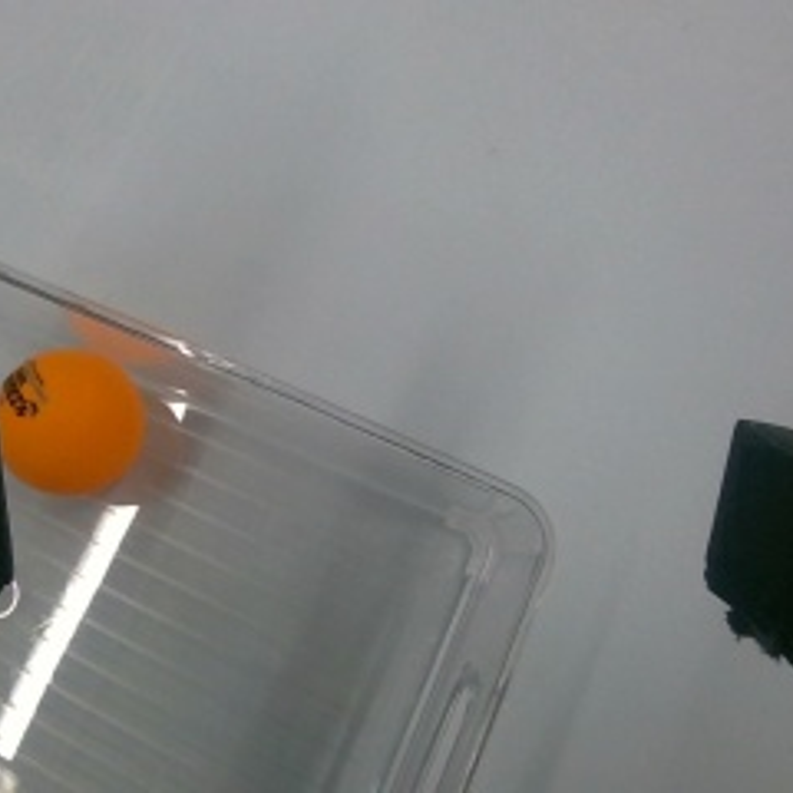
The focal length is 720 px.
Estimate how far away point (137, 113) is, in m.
0.247
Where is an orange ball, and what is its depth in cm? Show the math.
Location: (67, 404)
Opposite edges: (69, 351), (69, 493)
Span in the image = 493 - 351 = 142 px
Real span ≈ 3.8 cm
Depth = focal length × real span / span in the image = 720 × 3.8 / 142 = 19.3 cm
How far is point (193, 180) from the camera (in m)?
0.239
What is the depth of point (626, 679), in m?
0.191
